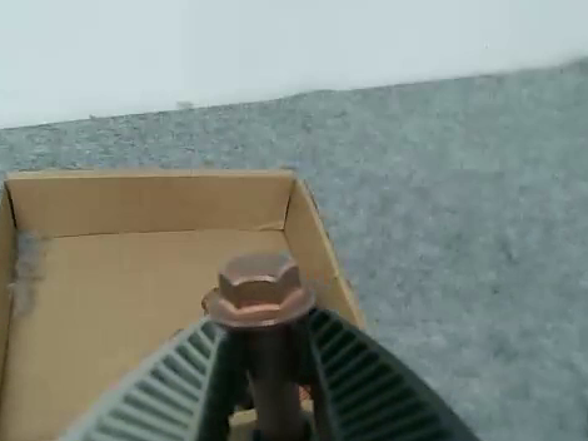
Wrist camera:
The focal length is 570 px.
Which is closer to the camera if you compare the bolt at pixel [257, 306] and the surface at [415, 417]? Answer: the surface at [415, 417]
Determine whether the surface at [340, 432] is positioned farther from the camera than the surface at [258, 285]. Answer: no
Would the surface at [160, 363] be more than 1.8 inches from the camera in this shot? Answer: yes
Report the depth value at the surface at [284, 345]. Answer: around 4.6 inches
